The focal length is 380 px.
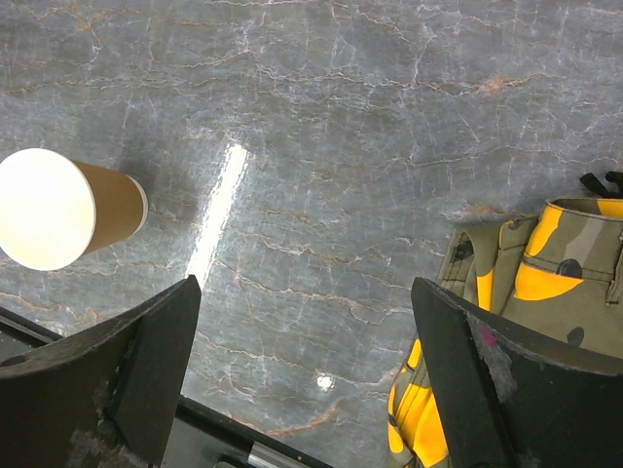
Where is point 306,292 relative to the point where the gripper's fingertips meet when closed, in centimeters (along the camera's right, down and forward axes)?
(-0.1, 3.1, 19.7)

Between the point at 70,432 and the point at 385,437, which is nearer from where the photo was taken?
the point at 70,432

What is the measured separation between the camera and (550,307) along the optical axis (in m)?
0.271

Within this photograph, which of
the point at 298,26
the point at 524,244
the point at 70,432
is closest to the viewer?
the point at 70,432

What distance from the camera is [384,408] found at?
34.8cm

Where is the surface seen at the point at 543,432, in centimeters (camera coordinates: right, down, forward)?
(4.2, 3.6, 6.8)

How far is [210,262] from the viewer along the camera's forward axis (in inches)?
14.04

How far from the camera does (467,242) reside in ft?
1.033

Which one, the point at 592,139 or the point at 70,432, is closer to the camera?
the point at 70,432

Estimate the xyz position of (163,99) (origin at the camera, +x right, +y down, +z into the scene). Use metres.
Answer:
(-0.134, -0.123, 0.345)

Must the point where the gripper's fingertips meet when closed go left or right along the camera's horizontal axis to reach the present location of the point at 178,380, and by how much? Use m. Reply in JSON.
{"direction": "left", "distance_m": 0.042}

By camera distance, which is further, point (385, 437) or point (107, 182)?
point (385, 437)

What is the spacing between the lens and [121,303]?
0.376m

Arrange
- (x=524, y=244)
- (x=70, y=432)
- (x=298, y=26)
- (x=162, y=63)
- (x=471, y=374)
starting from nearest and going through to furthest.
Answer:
(x=70, y=432)
(x=471, y=374)
(x=524, y=244)
(x=298, y=26)
(x=162, y=63)

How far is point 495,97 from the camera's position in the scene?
30.3 centimetres

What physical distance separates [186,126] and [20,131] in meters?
0.174

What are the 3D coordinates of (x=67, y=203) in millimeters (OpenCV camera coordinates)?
(-172, -23, 268)

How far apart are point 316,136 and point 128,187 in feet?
0.551

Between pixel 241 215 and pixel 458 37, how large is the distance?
0.234 metres

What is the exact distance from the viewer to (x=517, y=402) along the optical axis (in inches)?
3.00

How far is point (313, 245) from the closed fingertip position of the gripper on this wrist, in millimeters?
191

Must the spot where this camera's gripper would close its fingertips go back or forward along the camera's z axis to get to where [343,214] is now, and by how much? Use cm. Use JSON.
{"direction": "forward", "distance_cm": 18.4}

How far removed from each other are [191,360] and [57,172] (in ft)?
0.679

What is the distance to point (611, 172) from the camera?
0.963ft

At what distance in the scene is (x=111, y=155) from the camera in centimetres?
35.9

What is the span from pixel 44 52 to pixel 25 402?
1.357 feet

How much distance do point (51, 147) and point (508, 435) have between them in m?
0.431
